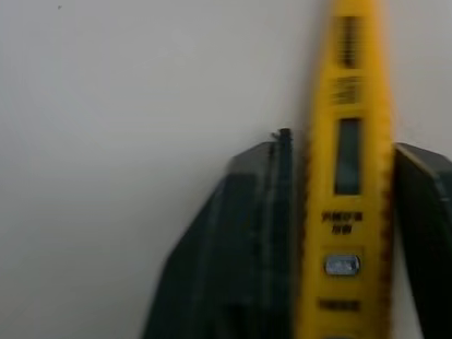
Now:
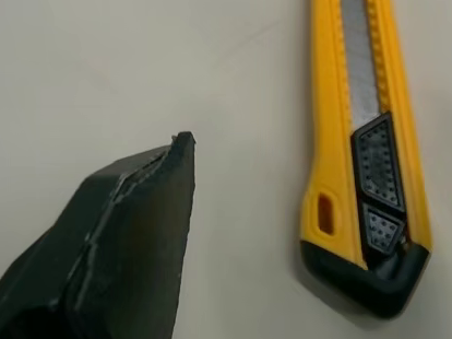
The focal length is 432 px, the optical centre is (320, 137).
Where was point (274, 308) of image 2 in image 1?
out of view
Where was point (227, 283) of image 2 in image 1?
out of view
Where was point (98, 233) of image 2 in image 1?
on the gripper
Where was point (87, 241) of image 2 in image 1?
on the gripper
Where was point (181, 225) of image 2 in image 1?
on the gripper
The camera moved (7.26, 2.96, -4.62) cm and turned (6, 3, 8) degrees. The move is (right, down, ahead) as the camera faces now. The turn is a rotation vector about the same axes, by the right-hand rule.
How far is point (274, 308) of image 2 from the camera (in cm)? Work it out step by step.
Same point in image 1: out of view, so can't triangulate
Depth ≈ 10.2 cm
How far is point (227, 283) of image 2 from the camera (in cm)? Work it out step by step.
Same point in image 1: out of view, so can't triangulate
Depth ≈ 10.3 cm
